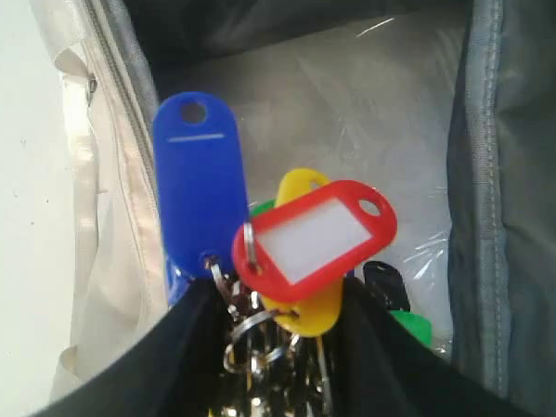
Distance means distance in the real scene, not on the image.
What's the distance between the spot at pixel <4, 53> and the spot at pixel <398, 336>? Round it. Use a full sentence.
Taking depth into account, the spot at pixel <4, 53> and the spot at pixel <398, 336> are 0.49 meters apart.
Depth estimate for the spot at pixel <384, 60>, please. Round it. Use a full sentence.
The photo places the spot at pixel <384, 60> at a depth of 0.27 meters.
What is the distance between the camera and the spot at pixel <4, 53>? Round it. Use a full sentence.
Looking through the camera, the spot at pixel <4, 53> is about 0.44 meters away.
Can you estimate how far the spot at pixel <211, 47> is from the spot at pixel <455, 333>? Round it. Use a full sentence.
The real-world distance between the spot at pixel <455, 333> and the spot at pixel <211, 47> is approximately 0.21 meters.
